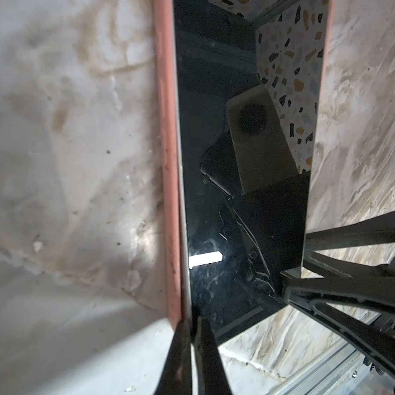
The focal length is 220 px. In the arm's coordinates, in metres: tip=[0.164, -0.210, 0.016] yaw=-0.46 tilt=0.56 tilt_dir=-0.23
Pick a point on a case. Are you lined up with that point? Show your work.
Case: pixel (170, 171)
Going straight down, the gripper lands at: (180, 314)
Error right in the image ~ -0.002 m
Error up in the image ~ 0.063 m
Image right, in the arm's axes = (cos(yaw), sin(yaw)) = (cos(-0.46), sin(-0.46)) = (0.896, -0.444)
Image up, in the arm's axes = (-sin(yaw), cos(yaw)) = (0.444, 0.896)
Move = error right * image right + error up * image up = -0.002 * (0.896, -0.444) + 0.063 * (0.444, 0.896) = (0.026, 0.057) m
Target = tip + move = (0.164, -0.210) + (0.026, 0.057) = (0.190, -0.153) m
Distance to move = sqrt(0.026**2 + 0.057**2) = 0.063 m
Lined up (within 0.02 m)? 0.063 >= 0.02, so no
